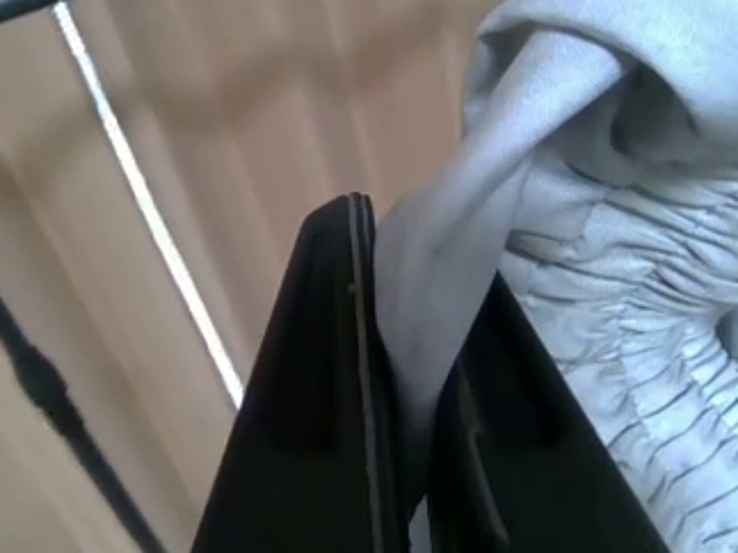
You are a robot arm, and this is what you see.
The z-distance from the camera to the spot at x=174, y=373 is 0.87 m.
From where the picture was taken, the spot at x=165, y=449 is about 0.95 m away.
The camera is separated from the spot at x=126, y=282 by 0.78 m.
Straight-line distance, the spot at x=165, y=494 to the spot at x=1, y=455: 0.23 m.
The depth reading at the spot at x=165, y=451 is 0.95 m.
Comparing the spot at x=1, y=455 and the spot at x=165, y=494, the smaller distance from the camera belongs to the spot at x=1, y=455.
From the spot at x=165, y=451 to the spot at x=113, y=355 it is 0.18 m.
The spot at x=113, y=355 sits 0.84 m from the camera.
